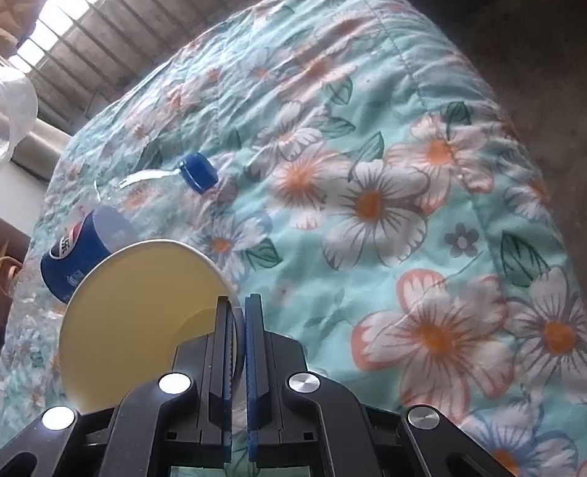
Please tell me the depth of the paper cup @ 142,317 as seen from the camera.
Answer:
It's roughly 0.135 meters from the lens.
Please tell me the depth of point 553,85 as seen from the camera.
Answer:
It's roughly 0.697 meters from the lens.
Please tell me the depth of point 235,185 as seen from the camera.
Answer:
It's roughly 0.292 meters from the lens.
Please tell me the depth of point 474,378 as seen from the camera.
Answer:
It's roughly 0.149 meters from the lens.
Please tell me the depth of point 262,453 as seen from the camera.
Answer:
It's roughly 0.070 meters from the lens.
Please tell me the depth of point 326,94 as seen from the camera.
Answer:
It's roughly 0.271 meters from the lens.
